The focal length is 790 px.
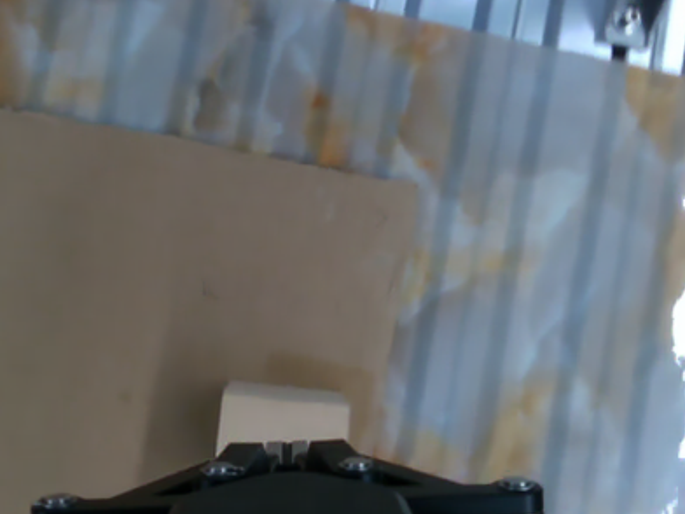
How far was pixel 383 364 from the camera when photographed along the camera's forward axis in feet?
1.44

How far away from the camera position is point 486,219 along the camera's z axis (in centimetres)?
45.5

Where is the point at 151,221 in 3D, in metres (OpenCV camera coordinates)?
(-0.107, -0.020, 0.435)

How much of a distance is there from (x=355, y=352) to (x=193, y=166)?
0.452 ft

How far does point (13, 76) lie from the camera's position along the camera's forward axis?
441mm

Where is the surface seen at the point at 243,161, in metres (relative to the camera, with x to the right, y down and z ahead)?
(-0.056, -0.054, 0.442)

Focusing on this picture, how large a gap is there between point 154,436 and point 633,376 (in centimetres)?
26.8

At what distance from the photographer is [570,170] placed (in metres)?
0.46

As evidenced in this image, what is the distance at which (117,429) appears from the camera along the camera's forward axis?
1.393 ft

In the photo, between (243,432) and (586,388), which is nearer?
(243,432)

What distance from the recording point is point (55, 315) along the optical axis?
42.6cm

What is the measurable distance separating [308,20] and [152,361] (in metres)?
0.21

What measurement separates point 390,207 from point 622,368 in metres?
0.16

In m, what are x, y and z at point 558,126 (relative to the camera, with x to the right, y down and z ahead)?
(0.123, -0.075, 0.461)

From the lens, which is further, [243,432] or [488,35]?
[488,35]

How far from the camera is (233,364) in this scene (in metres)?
0.43

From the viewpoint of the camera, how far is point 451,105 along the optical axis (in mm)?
457

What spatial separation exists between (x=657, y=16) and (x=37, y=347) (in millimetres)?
392

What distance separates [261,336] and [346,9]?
194mm

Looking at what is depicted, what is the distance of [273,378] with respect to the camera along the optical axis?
1.421 ft
